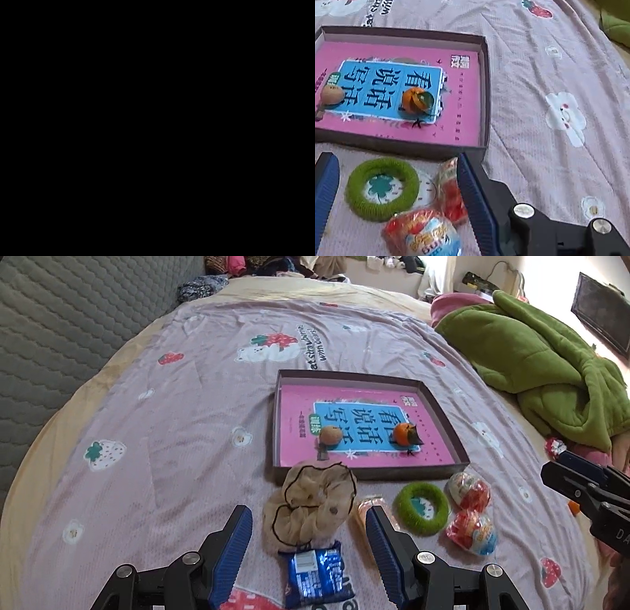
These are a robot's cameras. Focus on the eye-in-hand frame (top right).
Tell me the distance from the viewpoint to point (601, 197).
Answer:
Depth: 31.4 cm.
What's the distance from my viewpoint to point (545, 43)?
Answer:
About 50.4 cm from the camera.
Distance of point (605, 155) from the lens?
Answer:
Point (605, 155) sits about 35.6 cm away.
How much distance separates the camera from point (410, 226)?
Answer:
Roughly 23.2 cm.
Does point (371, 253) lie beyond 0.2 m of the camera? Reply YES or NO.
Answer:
YES
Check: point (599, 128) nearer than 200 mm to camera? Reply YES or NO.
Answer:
NO
